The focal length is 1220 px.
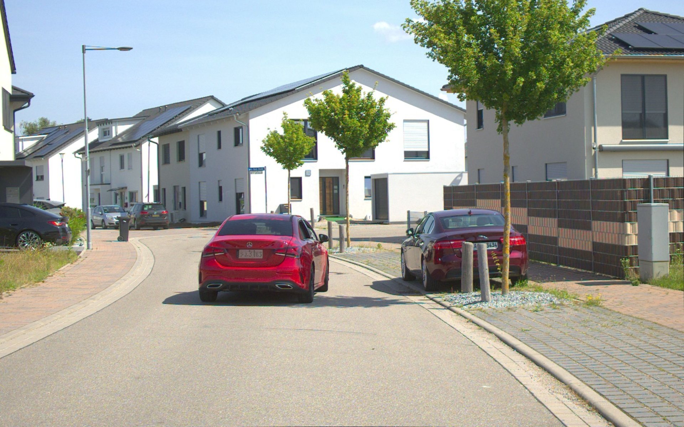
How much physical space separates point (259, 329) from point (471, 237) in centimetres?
642

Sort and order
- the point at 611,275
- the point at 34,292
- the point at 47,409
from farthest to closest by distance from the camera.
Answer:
the point at 611,275, the point at 34,292, the point at 47,409

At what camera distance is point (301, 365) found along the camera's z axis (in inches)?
462

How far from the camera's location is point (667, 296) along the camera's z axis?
18.6 metres

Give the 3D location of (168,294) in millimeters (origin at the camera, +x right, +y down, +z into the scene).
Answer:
(-2996, 1477, 21336)

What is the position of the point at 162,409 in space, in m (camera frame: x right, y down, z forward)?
(-1.32, 1.49, 9.14)

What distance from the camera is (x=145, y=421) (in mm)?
8668

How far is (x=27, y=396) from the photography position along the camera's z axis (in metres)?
9.73

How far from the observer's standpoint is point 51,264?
26.0 metres

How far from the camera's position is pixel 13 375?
1085 centimetres

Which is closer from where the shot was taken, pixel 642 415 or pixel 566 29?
pixel 642 415

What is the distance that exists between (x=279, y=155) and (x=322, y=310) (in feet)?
153

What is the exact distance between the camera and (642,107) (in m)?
39.1

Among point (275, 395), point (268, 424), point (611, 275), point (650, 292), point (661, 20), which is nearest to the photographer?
point (268, 424)

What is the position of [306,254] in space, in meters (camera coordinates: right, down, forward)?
(-0.50, 0.68, 18.44)

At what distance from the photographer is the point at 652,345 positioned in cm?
1292

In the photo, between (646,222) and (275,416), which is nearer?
(275,416)

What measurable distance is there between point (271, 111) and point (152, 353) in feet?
172

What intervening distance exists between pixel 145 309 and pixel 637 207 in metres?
9.19

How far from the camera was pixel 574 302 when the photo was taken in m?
18.2

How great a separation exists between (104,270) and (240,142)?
4075 cm

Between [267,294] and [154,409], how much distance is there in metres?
9.84
